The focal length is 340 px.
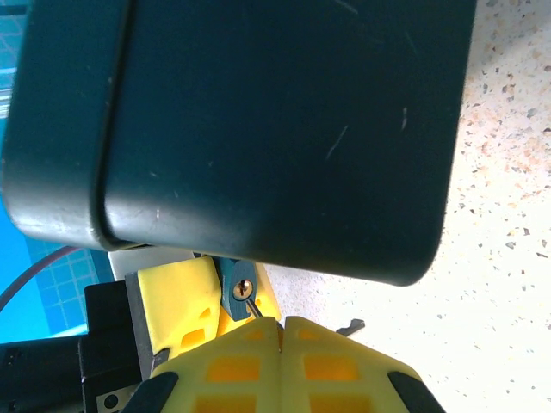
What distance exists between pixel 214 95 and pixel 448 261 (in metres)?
0.163

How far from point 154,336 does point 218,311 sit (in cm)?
2.5

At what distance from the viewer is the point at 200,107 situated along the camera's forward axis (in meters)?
0.056

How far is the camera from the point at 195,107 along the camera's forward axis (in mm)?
56

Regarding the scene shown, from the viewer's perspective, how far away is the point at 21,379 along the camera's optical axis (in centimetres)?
19.8

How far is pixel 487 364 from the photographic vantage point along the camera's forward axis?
0.556 feet

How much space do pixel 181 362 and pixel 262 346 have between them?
0.017 meters

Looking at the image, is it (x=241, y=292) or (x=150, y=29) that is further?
(x=241, y=292)

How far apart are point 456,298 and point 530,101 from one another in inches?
4.08

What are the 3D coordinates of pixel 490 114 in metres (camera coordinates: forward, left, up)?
(0.133, -0.085, 0.038)

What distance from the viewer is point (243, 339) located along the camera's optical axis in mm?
77

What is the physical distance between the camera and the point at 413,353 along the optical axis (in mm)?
227

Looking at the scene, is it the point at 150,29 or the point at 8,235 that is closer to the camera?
the point at 150,29

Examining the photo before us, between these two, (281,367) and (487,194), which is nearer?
(281,367)

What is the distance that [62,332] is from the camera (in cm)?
67.8

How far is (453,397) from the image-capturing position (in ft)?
0.661

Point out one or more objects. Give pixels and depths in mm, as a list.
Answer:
- padlock (234, 288): 123 mm
- key (254, 308): 132 mm

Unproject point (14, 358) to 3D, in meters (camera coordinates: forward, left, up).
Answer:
(0.206, 0.162, -0.092)
